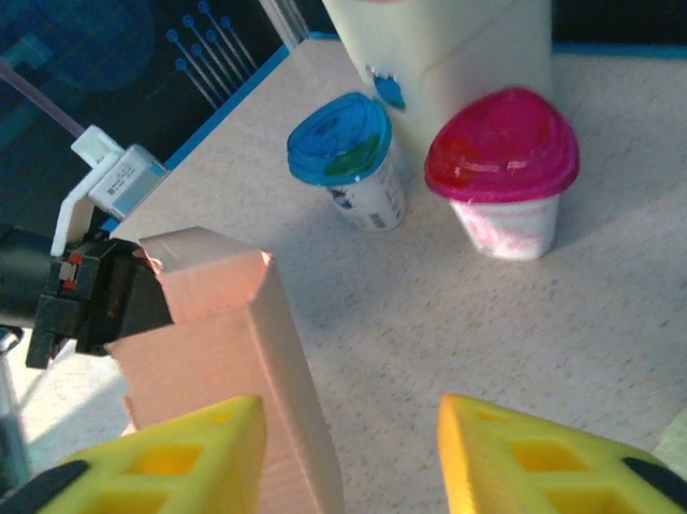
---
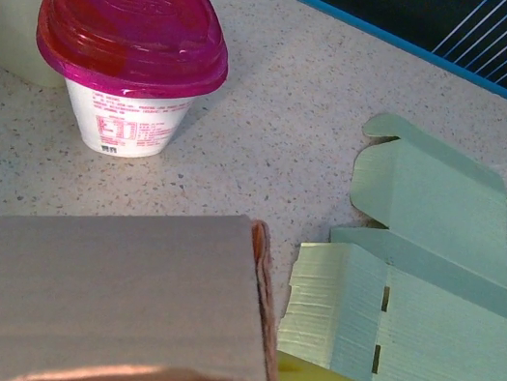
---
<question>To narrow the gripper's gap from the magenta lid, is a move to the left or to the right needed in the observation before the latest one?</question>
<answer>right</answer>
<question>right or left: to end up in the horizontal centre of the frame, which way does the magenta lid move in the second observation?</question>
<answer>right</answer>
